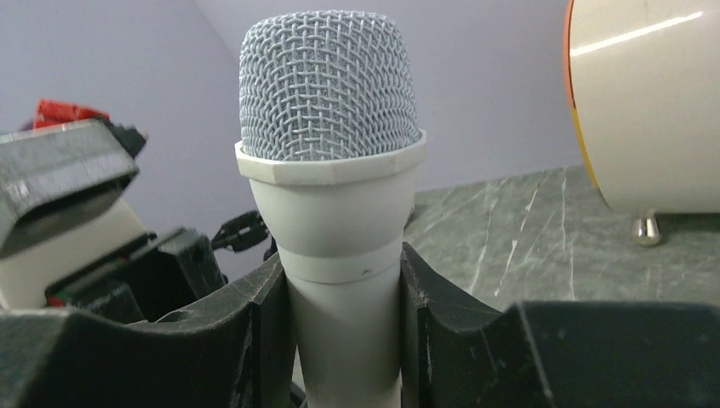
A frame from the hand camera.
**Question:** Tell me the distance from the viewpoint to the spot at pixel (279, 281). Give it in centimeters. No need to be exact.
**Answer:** 10 cm

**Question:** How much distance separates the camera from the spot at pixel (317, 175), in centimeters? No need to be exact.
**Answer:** 8 cm

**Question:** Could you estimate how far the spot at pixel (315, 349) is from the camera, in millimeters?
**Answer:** 107 mm

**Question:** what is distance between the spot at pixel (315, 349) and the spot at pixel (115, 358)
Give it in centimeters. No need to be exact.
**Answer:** 7 cm

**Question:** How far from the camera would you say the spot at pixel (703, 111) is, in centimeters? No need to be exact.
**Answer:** 24 cm

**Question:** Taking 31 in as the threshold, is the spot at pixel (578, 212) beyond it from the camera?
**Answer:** No

